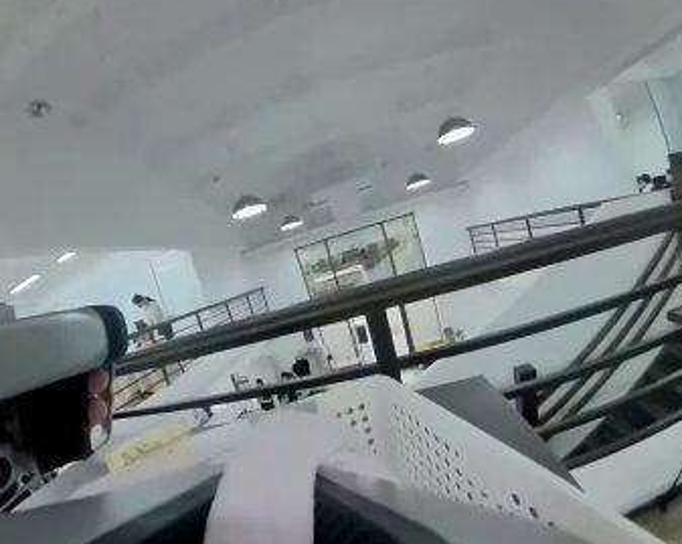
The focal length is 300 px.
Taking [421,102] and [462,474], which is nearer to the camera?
[462,474]

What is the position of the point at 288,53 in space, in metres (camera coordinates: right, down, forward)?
(-0.506, -2.586, 3.234)

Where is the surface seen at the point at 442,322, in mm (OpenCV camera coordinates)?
(2754, 1307, 8161)

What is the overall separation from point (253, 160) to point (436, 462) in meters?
5.702

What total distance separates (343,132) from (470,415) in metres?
5.493

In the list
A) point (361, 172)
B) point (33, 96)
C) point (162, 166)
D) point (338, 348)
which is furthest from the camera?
point (338, 348)

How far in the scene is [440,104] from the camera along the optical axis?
16.646ft

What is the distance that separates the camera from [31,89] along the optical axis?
6.078 feet

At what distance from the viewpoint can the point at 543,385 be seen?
81.3 cm

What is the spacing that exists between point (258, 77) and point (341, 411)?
4182 mm

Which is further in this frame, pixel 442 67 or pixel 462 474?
pixel 442 67

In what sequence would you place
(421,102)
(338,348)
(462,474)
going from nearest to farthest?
(462,474) → (421,102) → (338,348)

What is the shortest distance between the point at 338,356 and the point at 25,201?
760.1cm

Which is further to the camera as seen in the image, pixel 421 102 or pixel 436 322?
pixel 436 322

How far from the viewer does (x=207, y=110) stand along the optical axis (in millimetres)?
3625

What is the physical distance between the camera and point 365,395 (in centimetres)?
34.2

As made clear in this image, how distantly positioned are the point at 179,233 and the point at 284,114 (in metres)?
2.615

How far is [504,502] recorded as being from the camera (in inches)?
6.58

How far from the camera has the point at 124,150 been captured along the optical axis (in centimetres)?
354.0

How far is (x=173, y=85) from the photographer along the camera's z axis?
2.982 meters

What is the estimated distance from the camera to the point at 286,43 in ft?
10.102

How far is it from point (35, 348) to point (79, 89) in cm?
390.6

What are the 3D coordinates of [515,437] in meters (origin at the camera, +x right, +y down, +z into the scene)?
(0.303, 0.262, 0.445)
